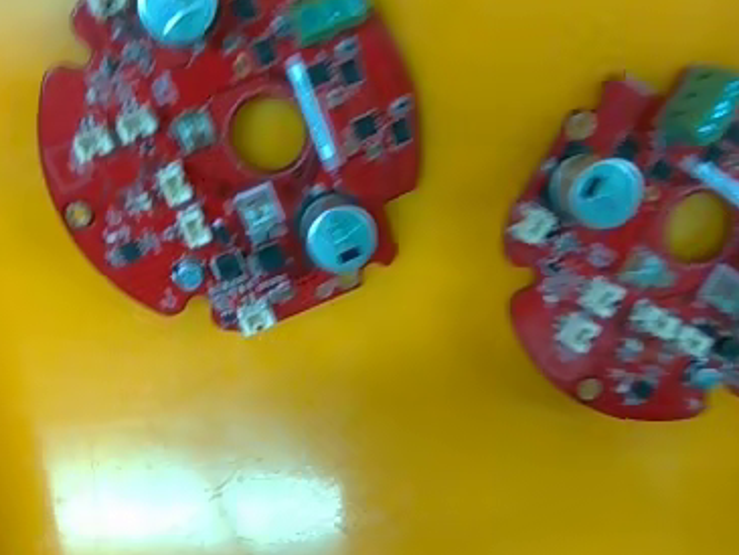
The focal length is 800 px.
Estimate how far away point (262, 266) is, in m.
0.200
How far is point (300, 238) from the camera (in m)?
0.196
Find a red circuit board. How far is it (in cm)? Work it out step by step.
Position in the image: (638, 325)
Endpoints: (662, 94), (662, 420)
Size in the image = 420 - 94 = 326 px
Real size ≈ 8.6 cm
Depth = focal length × real size / size in the image = 800 × 8.6 / 326 = 21.1 cm
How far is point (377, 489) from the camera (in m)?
0.244
